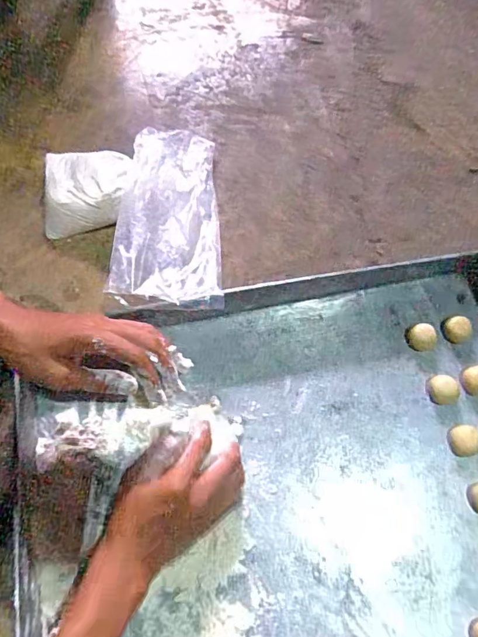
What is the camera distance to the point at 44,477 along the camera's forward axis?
0.449 metres

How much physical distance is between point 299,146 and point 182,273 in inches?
10.08

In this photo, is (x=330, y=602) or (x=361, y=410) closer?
(x=330, y=602)

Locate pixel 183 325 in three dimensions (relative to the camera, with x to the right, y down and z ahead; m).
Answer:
(-0.062, 0.008, 0.513)

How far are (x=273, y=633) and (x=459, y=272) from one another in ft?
1.300

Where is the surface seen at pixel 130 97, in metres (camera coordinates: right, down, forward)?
(-0.146, -0.296, 0.620)

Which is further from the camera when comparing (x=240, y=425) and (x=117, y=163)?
(x=117, y=163)

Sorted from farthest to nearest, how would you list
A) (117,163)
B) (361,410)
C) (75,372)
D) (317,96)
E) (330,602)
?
1. (317,96)
2. (117,163)
3. (361,410)
4. (330,602)
5. (75,372)

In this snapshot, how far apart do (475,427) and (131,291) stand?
0.371 meters

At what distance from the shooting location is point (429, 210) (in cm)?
56.7

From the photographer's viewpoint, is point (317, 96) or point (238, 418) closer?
point (238, 418)

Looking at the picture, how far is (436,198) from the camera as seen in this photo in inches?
22.58

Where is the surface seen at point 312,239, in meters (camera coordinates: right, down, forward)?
(0.089, -0.096, 0.561)

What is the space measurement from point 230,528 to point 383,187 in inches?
17.06

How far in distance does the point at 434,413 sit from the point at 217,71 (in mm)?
524

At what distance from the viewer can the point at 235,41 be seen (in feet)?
2.170

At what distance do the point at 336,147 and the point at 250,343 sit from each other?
28.7cm

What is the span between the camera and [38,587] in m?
0.410

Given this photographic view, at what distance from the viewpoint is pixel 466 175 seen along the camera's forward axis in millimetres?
585

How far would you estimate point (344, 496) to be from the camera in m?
0.454

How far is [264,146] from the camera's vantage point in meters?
0.602

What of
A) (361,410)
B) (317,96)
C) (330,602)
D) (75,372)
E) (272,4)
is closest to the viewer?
(75,372)

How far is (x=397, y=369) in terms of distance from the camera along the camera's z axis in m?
0.498
